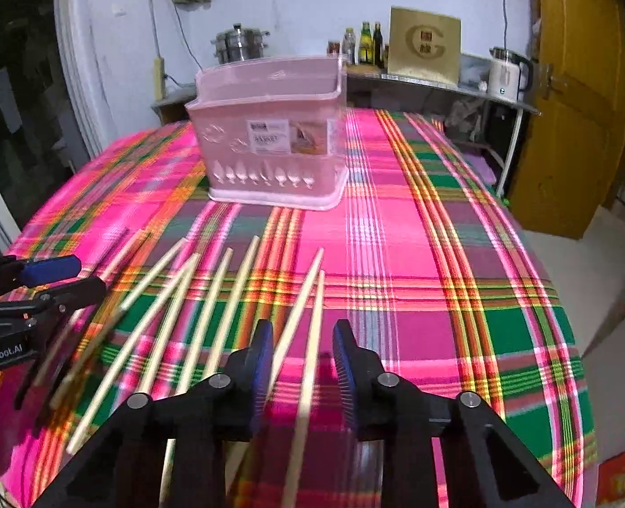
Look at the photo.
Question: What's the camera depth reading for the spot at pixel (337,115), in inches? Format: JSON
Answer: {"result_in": 8}

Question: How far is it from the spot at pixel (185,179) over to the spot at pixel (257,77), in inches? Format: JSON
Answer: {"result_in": 6}

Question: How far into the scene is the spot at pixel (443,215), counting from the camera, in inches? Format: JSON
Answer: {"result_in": 10}

